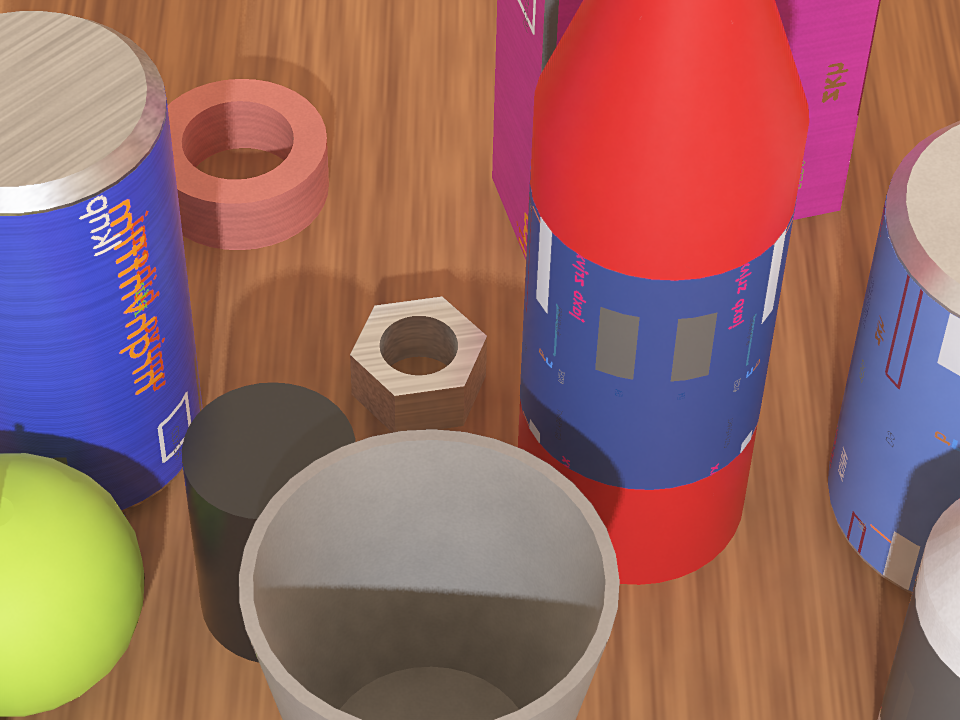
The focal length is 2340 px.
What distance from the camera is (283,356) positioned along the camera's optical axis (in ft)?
2.108

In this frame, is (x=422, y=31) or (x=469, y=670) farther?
(x=422, y=31)

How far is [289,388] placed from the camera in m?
0.557

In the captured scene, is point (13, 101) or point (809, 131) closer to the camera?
point (13, 101)

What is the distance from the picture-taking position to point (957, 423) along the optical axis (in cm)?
53.8

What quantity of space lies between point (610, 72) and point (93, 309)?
0.140 meters

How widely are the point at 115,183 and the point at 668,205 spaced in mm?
124

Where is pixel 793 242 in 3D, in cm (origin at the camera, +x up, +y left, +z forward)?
(3.4, -9.0, 67.3)

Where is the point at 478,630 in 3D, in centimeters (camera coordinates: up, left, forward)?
(-6.5, 0.0, 56.2)

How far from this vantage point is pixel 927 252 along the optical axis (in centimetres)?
52.1

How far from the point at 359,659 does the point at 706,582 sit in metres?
0.094

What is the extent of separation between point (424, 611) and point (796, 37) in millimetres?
185

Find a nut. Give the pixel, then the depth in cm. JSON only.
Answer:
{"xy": [418, 338], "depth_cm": 63.7}

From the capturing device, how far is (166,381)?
582 millimetres

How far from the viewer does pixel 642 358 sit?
52.8 cm

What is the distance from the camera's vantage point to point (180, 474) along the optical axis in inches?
24.24

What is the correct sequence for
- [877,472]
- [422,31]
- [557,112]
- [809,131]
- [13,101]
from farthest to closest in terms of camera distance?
[422,31]
[809,131]
[877,472]
[13,101]
[557,112]

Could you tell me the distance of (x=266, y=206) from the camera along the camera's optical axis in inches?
25.86
